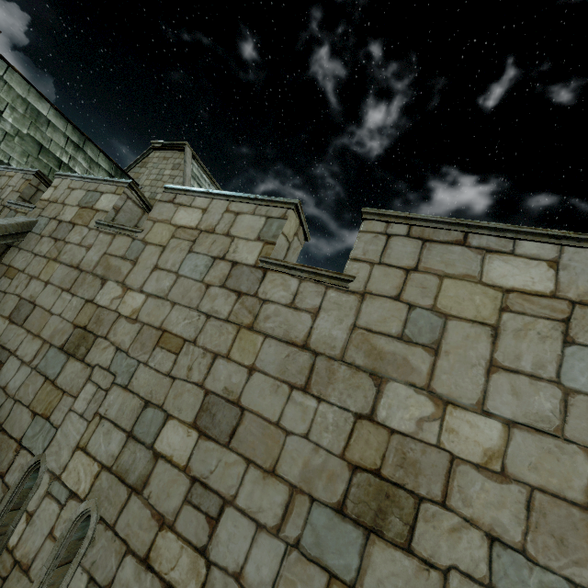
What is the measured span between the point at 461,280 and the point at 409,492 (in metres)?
1.77

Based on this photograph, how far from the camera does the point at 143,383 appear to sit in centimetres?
324

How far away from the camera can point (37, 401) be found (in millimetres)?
3633

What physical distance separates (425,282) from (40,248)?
19.9 feet

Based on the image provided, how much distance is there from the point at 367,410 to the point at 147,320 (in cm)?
276

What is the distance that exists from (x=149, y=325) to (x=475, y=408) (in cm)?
343

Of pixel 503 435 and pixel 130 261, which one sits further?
pixel 130 261

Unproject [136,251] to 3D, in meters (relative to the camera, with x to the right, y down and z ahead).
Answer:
(-2.25, -0.61, 4.20)

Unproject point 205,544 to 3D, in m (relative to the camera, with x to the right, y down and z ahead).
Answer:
(-0.73, 2.05, 2.40)

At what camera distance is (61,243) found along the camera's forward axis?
4895mm

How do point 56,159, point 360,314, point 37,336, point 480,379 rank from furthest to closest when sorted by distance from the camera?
point 56,159
point 37,336
point 360,314
point 480,379

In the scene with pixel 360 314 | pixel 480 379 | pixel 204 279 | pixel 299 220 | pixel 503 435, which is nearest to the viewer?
pixel 503 435

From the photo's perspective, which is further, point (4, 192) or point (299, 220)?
point (4, 192)

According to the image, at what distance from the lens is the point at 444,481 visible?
2100 mm

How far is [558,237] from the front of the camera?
251 cm

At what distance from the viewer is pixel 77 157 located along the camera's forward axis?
37.1 feet

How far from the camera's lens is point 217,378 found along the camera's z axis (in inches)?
118

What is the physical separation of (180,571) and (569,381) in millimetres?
3326

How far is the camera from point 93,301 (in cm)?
405

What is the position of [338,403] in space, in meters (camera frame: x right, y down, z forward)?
(0.38, 0.95, 2.53)

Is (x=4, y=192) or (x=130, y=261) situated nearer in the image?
(x=130, y=261)

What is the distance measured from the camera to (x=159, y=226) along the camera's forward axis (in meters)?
4.28

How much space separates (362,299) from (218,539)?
2375 millimetres
